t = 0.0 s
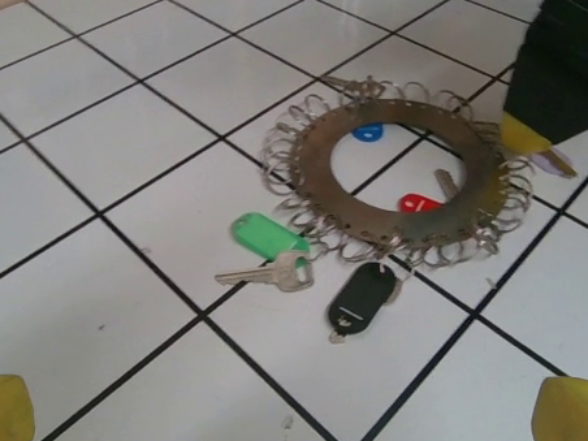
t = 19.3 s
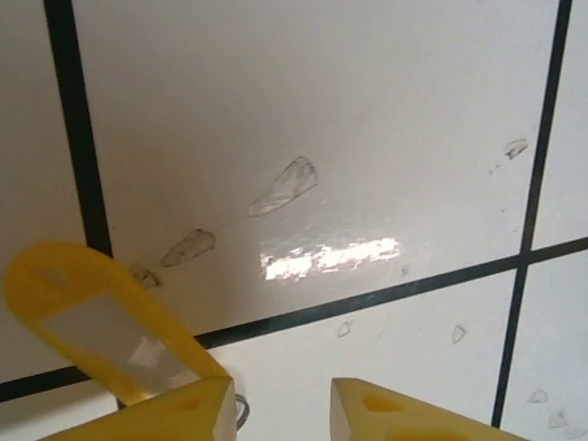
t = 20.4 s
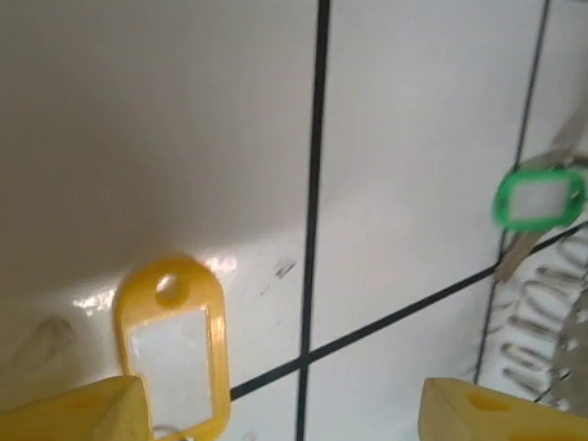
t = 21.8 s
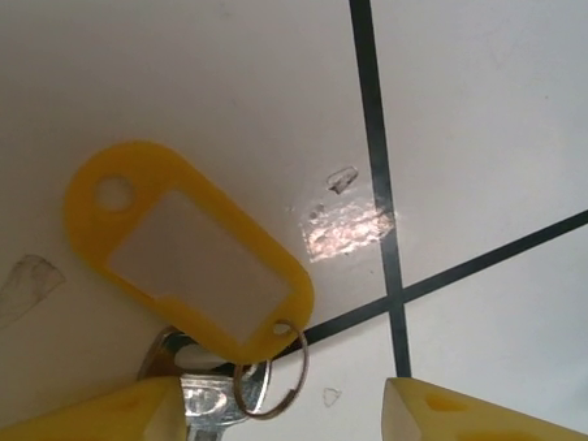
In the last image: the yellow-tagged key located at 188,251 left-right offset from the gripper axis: 0.016 m to the left
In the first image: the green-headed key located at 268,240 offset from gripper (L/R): 0.007 m to the left
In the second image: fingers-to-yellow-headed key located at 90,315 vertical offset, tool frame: 0.016 m up
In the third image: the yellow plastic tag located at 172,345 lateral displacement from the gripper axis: 0.024 m to the left
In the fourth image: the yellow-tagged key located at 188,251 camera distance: 0.084 m
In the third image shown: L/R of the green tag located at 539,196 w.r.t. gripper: Right
